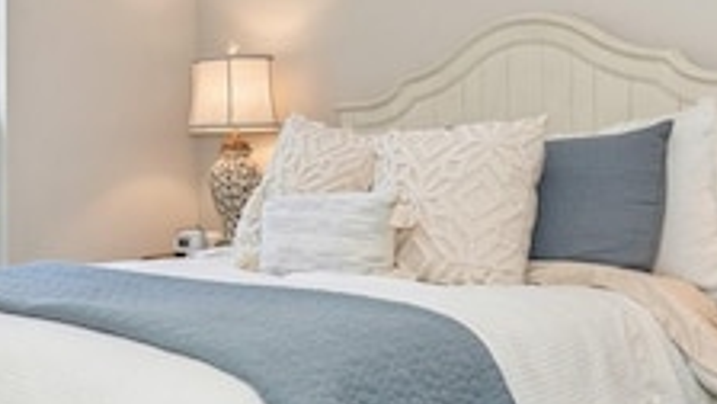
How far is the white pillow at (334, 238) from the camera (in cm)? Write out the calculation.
Edges: (257, 234), (396, 233)
Actual size ~ 35.4 cm
Size in pixels = sqrt((396 - 257)**2 + (234 - 233)**2) = 139 px
Focal length ~ 1030 px
Depth = focal length * actual size / size in pixels = 1030 * 35.4 / 139 = 262.3 cm
